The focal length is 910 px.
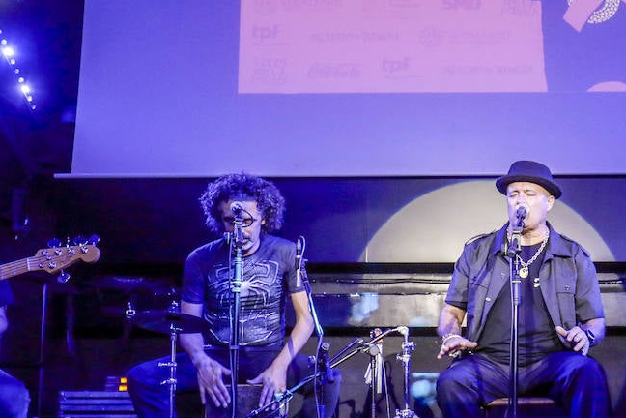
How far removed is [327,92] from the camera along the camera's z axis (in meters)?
4.94

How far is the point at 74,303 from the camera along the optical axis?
5.35 metres

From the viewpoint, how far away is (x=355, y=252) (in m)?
5.17

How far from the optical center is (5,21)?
5459mm

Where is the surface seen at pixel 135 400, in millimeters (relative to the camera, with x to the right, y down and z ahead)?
(-752, 818, 4012)

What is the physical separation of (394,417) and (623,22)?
252cm

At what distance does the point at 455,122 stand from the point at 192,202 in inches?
61.1

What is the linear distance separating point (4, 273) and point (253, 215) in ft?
3.50

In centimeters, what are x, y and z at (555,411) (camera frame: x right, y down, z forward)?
(105, 87, 386)

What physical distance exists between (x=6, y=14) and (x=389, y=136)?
236 centimetres

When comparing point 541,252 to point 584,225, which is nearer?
point 541,252

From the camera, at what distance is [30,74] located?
570 cm

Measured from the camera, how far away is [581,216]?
4955 millimetres

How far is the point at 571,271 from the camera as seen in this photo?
3786 millimetres

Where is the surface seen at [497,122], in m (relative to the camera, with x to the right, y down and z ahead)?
(0.99, -0.46, 4.79)

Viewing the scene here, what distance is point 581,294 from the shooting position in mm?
3752

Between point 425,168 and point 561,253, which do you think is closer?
point 561,253

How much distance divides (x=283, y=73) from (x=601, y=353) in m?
2.36

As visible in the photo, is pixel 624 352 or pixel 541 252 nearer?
pixel 541 252

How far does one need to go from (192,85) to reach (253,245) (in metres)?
1.28

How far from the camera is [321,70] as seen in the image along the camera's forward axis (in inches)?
194
